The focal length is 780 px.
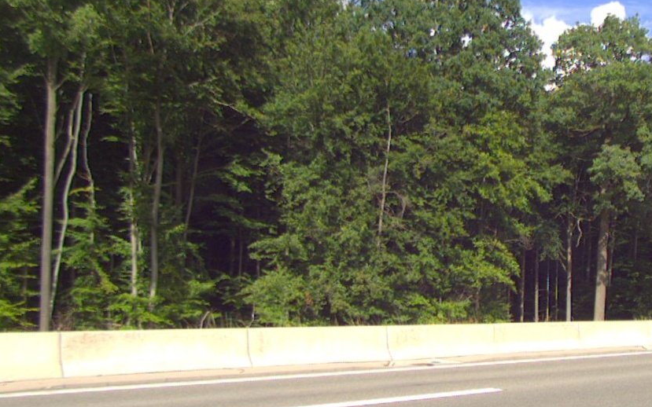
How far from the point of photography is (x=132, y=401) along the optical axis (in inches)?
434

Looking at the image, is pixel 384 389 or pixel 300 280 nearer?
pixel 384 389

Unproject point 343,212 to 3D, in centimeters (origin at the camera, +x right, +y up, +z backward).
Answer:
(109, -52, -4555)

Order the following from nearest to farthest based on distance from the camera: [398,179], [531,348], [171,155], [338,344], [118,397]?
[118,397]
[338,344]
[531,348]
[398,179]
[171,155]

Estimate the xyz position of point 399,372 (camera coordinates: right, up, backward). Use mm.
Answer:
(1423, -3154, -14918)

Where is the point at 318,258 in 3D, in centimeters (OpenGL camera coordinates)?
(-38, -318, -4663)

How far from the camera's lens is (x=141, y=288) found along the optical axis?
49.1 meters

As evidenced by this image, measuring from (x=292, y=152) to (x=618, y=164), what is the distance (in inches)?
857

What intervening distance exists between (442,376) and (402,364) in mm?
2455

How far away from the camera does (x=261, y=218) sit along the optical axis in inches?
2275

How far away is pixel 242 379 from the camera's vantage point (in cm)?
1384

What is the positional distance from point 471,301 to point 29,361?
40540 mm

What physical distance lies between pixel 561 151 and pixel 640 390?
5111 centimetres

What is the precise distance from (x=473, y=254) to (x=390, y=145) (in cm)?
832

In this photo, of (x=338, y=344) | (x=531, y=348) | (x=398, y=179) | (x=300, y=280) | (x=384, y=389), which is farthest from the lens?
(x=398, y=179)

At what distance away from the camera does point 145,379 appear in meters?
13.4

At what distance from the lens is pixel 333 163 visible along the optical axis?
47.0m

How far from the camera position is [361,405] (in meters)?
10.5

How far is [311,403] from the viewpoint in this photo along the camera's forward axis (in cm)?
1061

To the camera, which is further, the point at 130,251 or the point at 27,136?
the point at 27,136

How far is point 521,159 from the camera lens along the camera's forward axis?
5087 cm

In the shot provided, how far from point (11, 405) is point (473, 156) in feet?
138

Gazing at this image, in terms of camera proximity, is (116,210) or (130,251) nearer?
(130,251)
